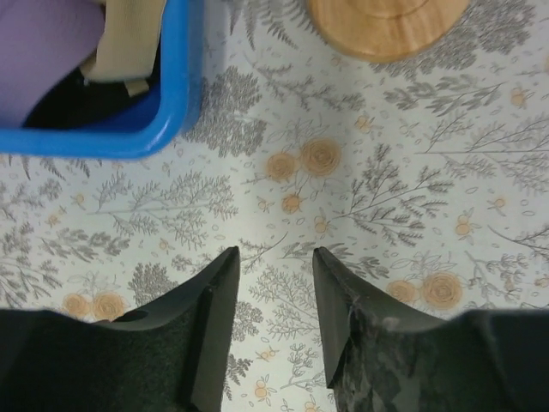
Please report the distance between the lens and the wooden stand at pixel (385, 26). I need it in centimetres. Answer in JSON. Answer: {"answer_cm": 29.8}
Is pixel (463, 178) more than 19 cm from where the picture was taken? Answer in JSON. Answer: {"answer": true}
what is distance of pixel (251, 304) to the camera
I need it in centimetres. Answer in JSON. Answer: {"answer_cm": 35.9}
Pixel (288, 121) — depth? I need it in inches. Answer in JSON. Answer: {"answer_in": 13.3}
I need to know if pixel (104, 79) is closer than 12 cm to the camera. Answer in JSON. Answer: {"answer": false}
